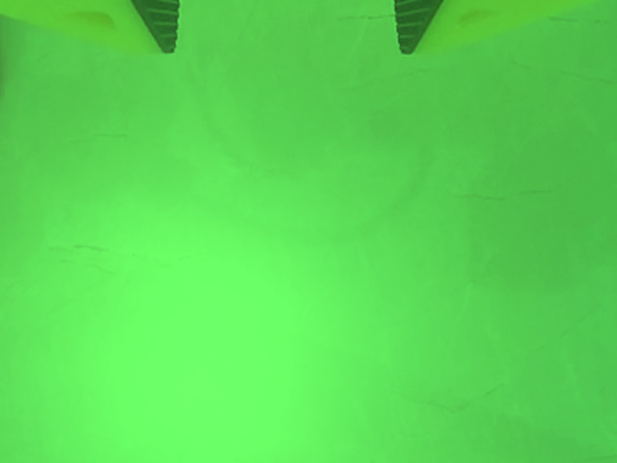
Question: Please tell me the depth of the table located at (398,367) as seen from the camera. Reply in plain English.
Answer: Depth: 131 millimetres.

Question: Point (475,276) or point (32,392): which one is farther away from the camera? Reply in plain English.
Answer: Point (32,392) is further away.

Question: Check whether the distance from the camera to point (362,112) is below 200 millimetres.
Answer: yes

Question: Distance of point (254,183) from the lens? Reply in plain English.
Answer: 141 millimetres from the camera.

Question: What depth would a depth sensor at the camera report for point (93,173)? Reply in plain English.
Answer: It's roughly 156 millimetres from the lens.

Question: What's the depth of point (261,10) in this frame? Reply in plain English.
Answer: 141 millimetres from the camera.

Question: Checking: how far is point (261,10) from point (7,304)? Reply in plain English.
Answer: They're about 97 millimetres apart.

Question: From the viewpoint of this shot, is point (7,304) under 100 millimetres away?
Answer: no

